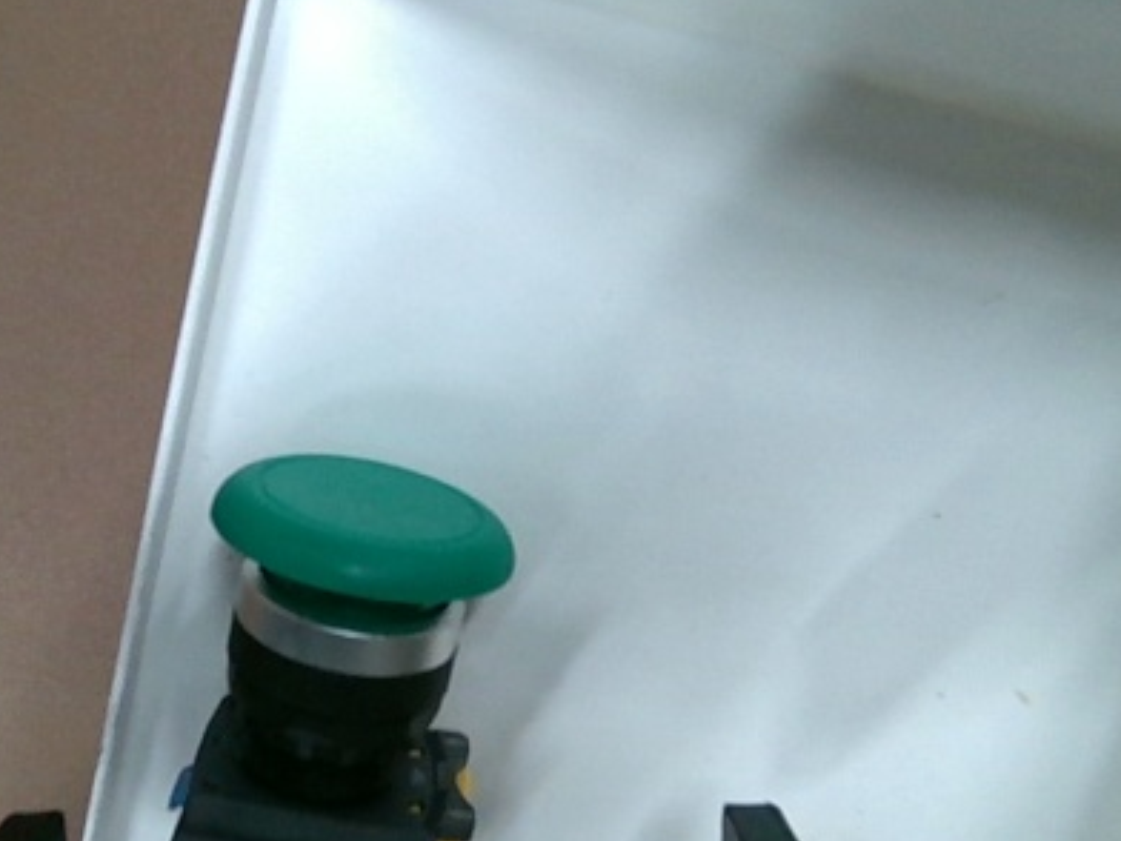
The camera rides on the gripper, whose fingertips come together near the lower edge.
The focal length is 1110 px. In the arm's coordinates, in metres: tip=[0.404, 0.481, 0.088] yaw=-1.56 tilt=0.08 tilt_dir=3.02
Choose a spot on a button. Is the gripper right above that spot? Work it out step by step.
Button: pixel (356, 676)
Where the gripper would land: (394, 825)
Gap right in the picture ≈ -0.004 m
Gap up in the picture ≈ 0.027 m
Picture right, in the arm's axes = (cos(yaw), sin(yaw)) = (cos(-1.56), sin(-1.56)) = (0.011, -1.000)
Picture up, in the arm's axes = (-sin(yaw), cos(yaw)) = (1.000, 0.011)
Move = gap right × picture right + gap up × picture up = -0.004 × (0.011, -1.000) + 0.027 × (1.000, 0.011) = (0.027, 0.004) m
New position = tip + move = (0.404, 0.481) + (0.027, 0.004) = (0.431, 0.485) m
Distance to move = √(0.027² + 0.004²) = 0.027 m
Lined up (within 0.02 m)? 0.027 ≥ 0.02, so no
